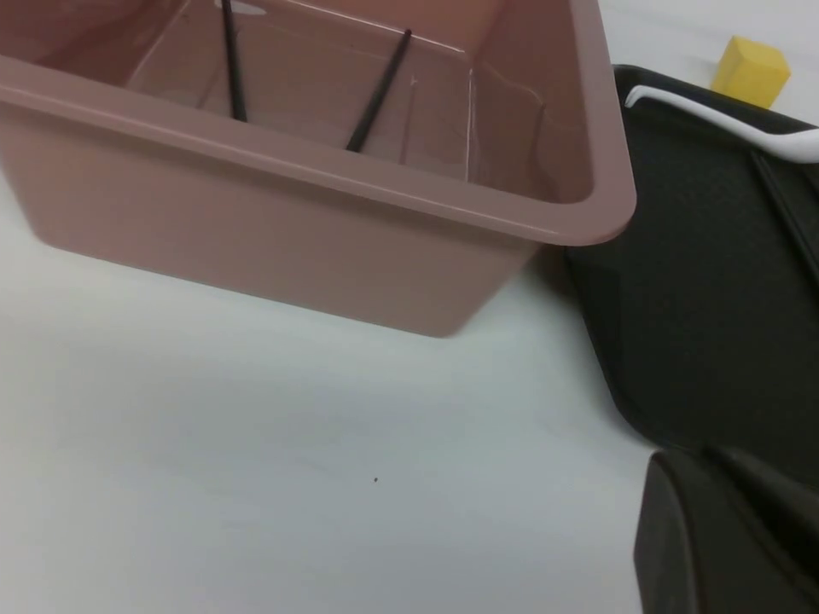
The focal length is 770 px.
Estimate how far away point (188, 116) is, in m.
0.212
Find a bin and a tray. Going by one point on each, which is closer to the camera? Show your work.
Bin: at (235, 214), depth ≈ 24.1 cm
Tray: at (703, 324), depth ≈ 33.9 cm
Depths: 24.1 < 33.9
Closer: bin
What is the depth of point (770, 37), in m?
0.634
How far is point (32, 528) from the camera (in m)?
0.210
